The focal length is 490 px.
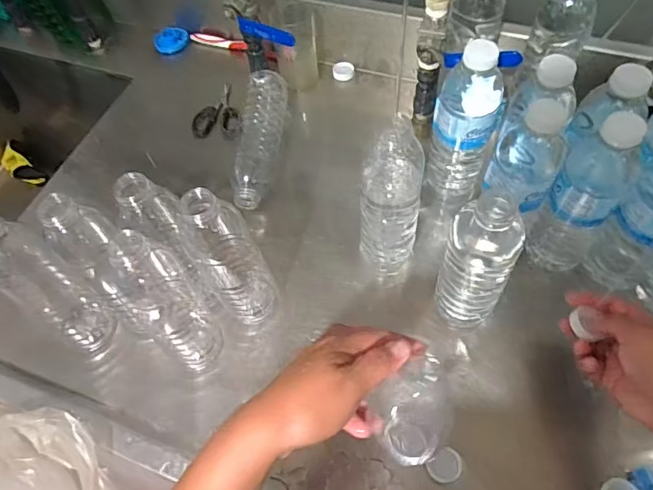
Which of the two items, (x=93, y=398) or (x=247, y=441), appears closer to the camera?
(x=247, y=441)

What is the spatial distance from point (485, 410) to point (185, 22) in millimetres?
762

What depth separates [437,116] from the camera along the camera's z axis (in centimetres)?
52.4

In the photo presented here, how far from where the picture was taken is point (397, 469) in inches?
18.22

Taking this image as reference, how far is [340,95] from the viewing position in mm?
753

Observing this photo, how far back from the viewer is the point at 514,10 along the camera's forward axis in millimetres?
656

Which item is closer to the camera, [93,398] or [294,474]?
[294,474]

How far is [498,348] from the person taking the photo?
20.39 inches

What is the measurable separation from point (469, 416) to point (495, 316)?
11.4 cm

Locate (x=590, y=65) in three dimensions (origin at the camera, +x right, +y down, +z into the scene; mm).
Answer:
(327, -223, 609)

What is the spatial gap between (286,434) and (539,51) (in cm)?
49.8

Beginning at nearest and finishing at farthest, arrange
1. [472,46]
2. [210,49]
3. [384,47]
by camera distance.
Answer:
[472,46] → [384,47] → [210,49]

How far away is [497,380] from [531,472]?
87 mm

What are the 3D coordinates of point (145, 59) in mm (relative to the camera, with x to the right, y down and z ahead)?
(-324, -332, 880)

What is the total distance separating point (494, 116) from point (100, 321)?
1.608ft

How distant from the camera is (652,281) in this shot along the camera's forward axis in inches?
20.78

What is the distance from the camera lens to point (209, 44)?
80.2cm

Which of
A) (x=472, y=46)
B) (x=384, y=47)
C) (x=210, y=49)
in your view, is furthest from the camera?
(x=210, y=49)

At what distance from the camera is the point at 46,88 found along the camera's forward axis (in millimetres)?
920

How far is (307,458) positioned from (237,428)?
20.4 cm

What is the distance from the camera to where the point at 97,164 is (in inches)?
28.54

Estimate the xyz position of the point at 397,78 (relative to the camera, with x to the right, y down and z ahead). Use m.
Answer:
(0.106, -0.248, 0.731)
